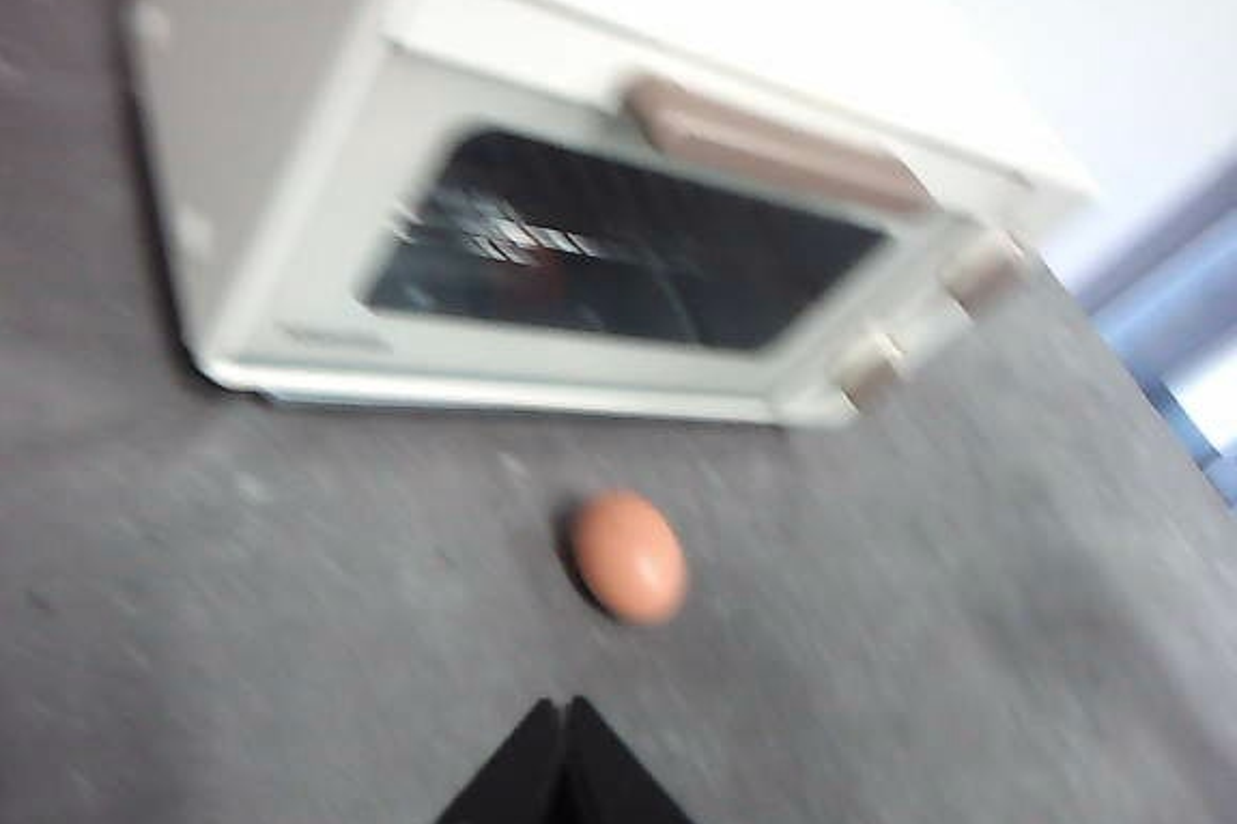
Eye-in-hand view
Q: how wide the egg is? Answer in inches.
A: Approximately 1.8 inches
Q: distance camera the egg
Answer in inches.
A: Approximately 16.2 inches
